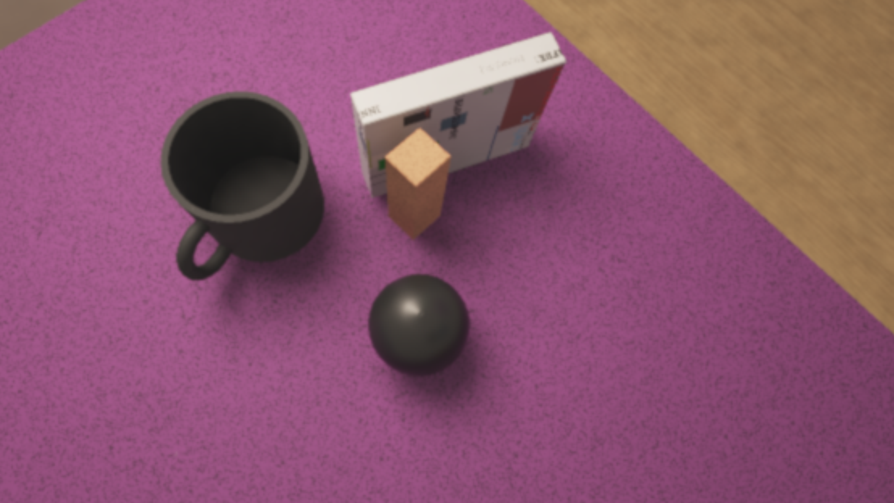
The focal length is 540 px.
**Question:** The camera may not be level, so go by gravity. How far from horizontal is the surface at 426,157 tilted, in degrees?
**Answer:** 0 deg.

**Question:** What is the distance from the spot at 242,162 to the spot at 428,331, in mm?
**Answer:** 198 mm.

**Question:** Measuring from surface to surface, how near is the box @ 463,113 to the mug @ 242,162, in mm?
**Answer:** 31 mm.

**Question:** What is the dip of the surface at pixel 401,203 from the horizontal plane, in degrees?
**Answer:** 90 deg.

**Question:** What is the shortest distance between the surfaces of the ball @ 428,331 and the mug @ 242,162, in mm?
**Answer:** 69 mm.

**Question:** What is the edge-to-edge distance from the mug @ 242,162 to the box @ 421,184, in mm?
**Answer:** 46 mm.

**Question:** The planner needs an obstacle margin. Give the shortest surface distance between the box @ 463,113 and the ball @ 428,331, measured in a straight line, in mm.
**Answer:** 73 mm.

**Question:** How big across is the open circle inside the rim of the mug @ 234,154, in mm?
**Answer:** 78 mm.

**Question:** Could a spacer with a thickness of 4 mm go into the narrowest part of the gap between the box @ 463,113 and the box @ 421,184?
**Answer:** Yep.

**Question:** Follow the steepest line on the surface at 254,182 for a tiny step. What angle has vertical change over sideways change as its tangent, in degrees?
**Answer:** 0 deg.

